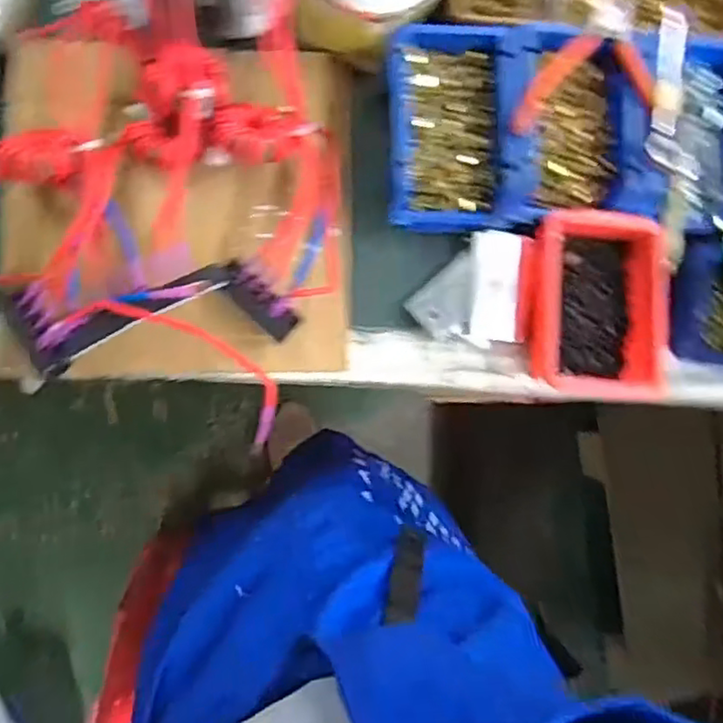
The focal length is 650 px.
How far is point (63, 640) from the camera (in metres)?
1.253

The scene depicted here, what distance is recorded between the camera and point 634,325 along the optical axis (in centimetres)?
57.9

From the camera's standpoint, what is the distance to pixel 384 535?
587 millimetres

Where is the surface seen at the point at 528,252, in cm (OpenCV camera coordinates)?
(14.3, -9.6, 56.8)

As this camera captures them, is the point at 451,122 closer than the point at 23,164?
No

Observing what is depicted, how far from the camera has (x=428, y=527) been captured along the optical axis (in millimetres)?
790

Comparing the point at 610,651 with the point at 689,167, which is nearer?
the point at 689,167

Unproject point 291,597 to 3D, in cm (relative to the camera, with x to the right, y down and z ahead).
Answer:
(-5.1, 16.6, 48.2)

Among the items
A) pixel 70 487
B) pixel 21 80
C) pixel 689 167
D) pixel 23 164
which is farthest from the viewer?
pixel 70 487

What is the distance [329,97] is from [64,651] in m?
1.173

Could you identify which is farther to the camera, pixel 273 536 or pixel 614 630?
pixel 614 630

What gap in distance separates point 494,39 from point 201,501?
1.000 meters

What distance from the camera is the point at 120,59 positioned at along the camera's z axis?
49.4cm

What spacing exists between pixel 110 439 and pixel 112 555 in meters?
0.220

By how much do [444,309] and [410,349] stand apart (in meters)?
0.045

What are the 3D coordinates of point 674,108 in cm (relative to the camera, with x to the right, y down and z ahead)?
(24.6, -20.2, 51.8)

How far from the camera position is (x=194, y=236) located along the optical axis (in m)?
0.536

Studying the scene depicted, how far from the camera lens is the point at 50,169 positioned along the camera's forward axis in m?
0.477

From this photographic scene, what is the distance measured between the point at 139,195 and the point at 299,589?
1.125 ft

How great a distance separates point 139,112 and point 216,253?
13.2 centimetres

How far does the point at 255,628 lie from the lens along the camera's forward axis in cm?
46.7

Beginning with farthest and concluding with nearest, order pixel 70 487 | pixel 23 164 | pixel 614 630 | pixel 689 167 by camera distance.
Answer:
1. pixel 614 630
2. pixel 70 487
3. pixel 689 167
4. pixel 23 164

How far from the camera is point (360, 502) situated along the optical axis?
2.196 ft
